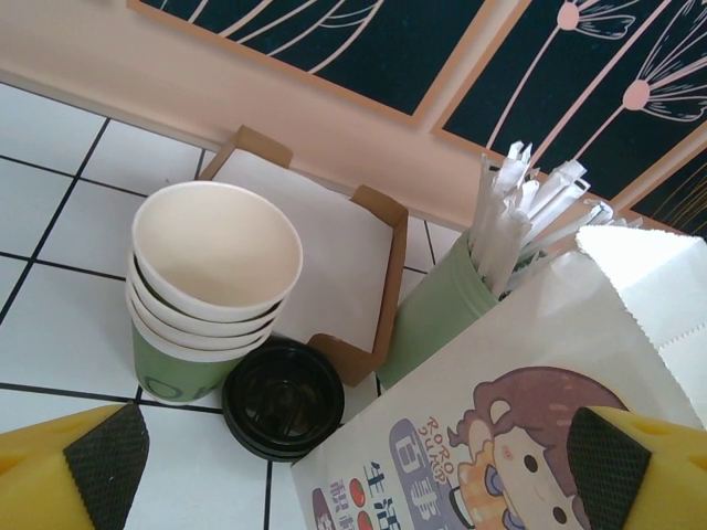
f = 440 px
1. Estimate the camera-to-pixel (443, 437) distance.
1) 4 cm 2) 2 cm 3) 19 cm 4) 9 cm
3
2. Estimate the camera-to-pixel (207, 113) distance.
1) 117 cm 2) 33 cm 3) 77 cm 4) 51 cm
4
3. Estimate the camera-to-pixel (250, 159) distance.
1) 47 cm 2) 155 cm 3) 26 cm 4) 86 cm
1
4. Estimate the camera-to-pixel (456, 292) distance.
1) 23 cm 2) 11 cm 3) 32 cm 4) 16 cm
3
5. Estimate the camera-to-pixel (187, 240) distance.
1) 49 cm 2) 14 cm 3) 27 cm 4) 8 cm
3
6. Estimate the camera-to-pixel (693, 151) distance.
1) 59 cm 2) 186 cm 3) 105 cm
1
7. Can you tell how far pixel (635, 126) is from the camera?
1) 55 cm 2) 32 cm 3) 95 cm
1
